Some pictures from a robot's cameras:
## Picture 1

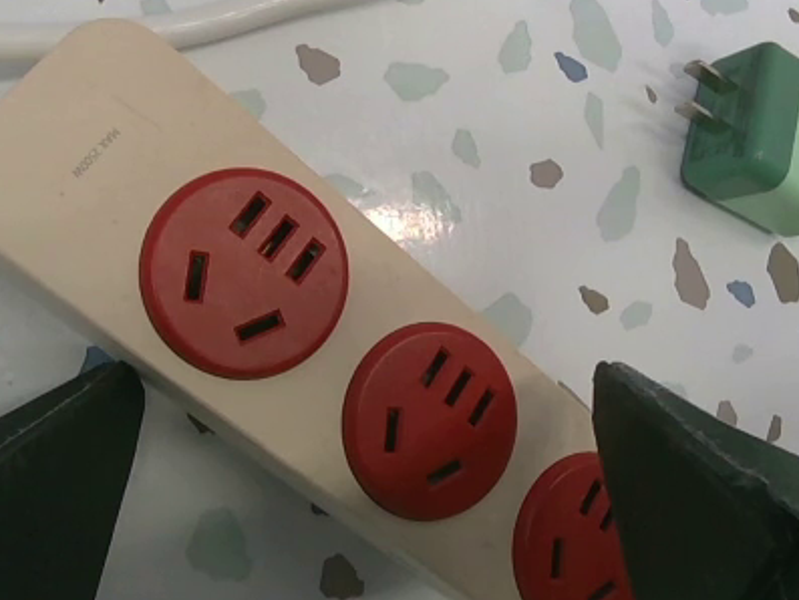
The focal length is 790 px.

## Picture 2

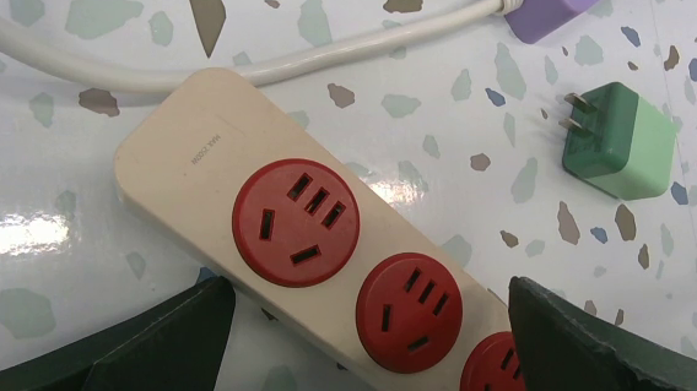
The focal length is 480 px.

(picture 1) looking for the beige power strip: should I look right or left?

Left

